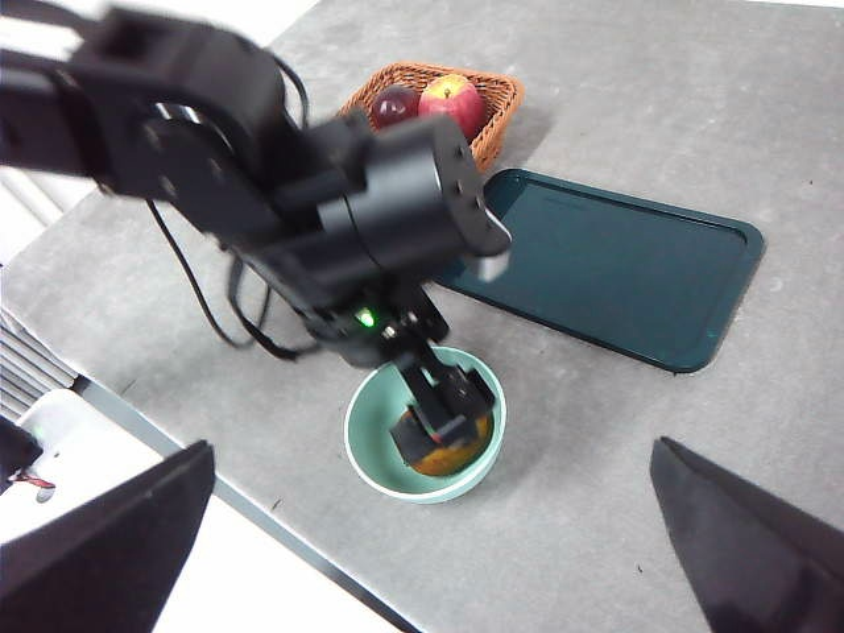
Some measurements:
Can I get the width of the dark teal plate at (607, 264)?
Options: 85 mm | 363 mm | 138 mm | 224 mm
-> 224 mm
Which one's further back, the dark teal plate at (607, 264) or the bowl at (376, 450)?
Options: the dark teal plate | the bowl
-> the dark teal plate
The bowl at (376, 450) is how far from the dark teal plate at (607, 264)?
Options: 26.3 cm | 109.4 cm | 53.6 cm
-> 26.3 cm
